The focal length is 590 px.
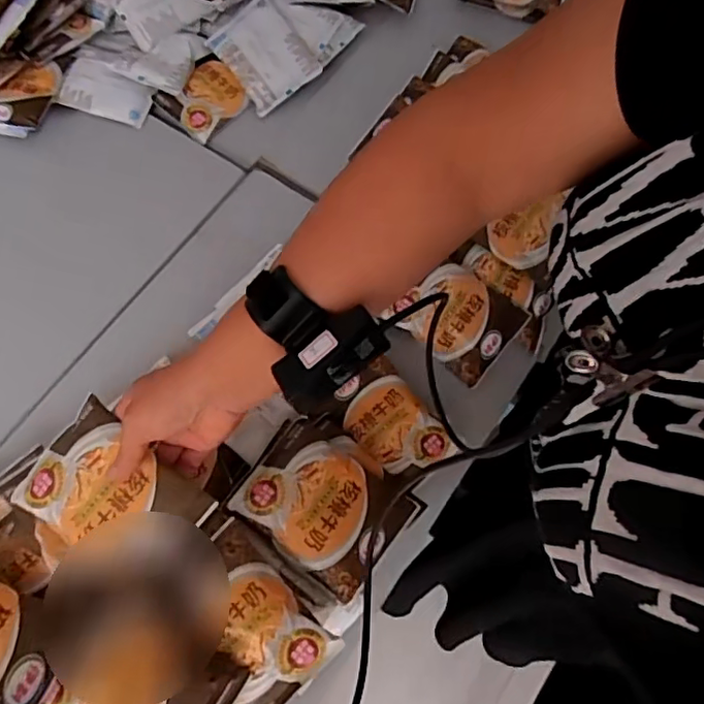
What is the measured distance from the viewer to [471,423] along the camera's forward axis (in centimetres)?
63.0

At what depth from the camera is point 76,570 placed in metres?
0.441

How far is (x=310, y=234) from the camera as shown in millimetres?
354

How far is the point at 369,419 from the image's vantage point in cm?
57.3

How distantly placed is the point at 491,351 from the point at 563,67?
36.9 cm

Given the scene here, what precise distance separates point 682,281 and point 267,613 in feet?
1.235

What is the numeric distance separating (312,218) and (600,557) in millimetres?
235

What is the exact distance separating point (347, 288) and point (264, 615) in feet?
0.888

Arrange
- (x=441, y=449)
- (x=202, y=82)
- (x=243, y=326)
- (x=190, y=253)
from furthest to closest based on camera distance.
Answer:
1. (x=202, y=82)
2. (x=190, y=253)
3. (x=441, y=449)
4. (x=243, y=326)

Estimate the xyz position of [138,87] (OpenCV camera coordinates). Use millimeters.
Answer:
(-272, -339, 725)

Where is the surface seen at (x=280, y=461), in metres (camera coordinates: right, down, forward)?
(-0.063, 0.094, 0.517)

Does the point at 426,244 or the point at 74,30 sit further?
the point at 74,30

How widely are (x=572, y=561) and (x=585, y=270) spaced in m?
0.142

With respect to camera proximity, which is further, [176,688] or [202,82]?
[202,82]

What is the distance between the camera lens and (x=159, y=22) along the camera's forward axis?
0.728 metres

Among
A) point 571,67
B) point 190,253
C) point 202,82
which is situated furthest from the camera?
point 202,82

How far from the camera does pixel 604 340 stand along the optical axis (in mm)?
296

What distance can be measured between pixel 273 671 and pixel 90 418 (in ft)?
0.779

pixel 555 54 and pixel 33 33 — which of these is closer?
pixel 555 54

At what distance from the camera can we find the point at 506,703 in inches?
49.00

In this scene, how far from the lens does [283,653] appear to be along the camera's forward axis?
0.466 m

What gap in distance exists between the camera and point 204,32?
763 millimetres

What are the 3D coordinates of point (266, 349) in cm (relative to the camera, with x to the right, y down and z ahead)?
(-5.6, -0.3, 38.7)
